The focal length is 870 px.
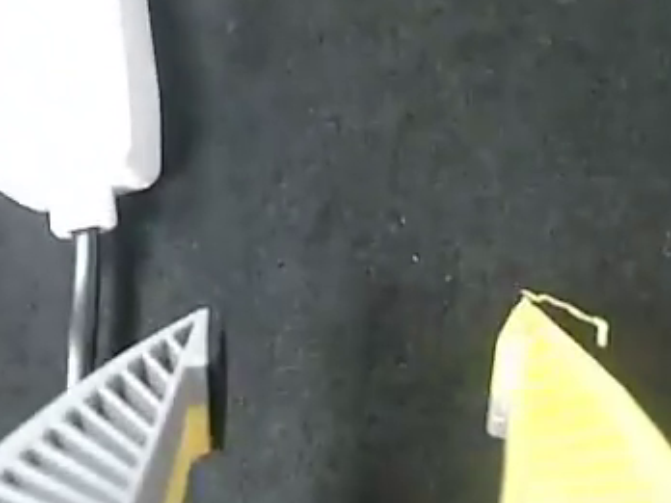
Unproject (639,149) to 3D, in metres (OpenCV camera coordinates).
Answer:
(0.049, -0.017, 0.146)

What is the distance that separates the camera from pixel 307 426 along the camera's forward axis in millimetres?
147

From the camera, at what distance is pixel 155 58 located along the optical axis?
161mm

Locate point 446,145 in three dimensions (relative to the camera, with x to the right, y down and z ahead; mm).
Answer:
(19, -18, 151)

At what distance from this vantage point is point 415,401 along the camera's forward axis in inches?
5.69

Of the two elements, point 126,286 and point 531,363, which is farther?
point 126,286

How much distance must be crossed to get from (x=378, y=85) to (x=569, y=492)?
0.269 ft

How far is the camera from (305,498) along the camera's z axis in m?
0.144

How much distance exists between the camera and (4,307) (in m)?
0.160

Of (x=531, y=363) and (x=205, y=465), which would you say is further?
(x=205, y=465)

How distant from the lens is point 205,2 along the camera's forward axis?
16.4cm

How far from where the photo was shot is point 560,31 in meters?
0.151

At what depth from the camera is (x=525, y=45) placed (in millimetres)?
152

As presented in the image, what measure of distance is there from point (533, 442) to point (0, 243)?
10.7 centimetres

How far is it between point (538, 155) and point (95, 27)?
0.078 m

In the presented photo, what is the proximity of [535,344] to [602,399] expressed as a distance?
14mm

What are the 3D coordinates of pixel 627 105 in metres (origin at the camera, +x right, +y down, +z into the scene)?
(0.048, -0.024, 0.147)

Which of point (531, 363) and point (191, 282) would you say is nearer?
point (531, 363)

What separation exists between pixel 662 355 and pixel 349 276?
0.162ft

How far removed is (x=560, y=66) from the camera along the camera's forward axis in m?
0.150
